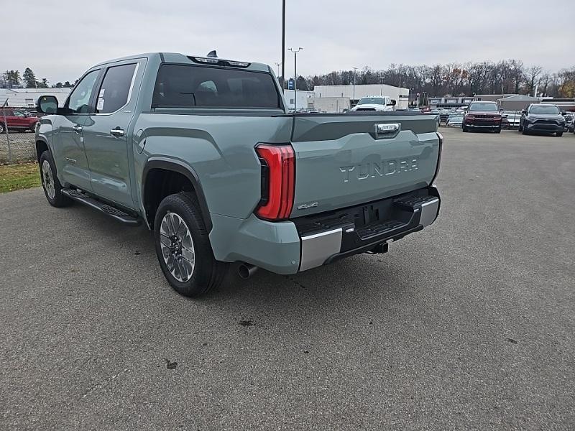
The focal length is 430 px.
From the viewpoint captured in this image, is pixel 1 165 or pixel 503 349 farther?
pixel 1 165

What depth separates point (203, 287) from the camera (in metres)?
3.35

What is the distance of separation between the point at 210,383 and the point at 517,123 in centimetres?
3372

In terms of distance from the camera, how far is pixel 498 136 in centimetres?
2272

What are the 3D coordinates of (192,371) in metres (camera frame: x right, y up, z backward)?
(-0.57, -0.94, -2.61)

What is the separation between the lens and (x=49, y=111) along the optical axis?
5.38m

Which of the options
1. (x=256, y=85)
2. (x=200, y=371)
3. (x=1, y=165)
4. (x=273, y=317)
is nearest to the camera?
(x=200, y=371)

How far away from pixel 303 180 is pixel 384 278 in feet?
5.95

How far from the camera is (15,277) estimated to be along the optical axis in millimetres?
3918

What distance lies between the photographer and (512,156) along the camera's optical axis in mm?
13477

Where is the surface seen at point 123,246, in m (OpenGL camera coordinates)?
(-1.83, -0.34, -4.80)

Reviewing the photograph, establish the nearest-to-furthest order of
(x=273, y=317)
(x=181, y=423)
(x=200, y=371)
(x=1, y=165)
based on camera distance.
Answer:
(x=181, y=423), (x=200, y=371), (x=273, y=317), (x=1, y=165)

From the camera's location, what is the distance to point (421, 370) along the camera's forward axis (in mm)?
2635

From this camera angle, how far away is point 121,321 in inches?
125

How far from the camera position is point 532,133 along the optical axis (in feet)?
79.9

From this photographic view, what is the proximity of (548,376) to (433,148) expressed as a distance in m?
1.91

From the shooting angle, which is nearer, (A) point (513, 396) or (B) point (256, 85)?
(A) point (513, 396)

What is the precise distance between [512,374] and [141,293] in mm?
2810

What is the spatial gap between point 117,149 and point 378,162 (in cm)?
244

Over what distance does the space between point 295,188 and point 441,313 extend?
1.68 m

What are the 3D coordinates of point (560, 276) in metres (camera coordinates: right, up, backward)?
(2.63, -0.59, -4.13)

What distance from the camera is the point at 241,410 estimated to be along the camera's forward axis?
228 cm

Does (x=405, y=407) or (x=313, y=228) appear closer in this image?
(x=405, y=407)
